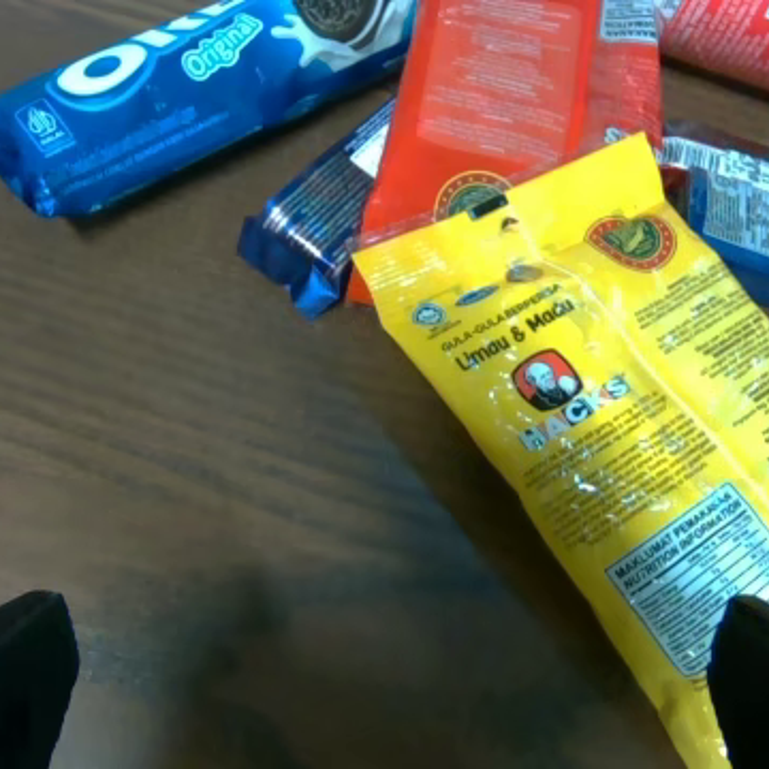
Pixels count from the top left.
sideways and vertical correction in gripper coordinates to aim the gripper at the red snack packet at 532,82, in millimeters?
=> 49 to the right, 62 up
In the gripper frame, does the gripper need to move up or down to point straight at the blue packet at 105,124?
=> up
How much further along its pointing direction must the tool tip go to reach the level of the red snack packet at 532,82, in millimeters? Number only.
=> 179
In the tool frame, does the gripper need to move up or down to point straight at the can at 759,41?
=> up
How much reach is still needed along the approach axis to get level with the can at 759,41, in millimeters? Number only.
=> 238
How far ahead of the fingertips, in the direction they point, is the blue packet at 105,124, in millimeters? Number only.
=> 146
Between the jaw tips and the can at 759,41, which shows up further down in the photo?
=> the jaw tips
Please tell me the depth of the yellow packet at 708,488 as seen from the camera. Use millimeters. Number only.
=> 177
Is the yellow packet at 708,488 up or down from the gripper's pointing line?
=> down
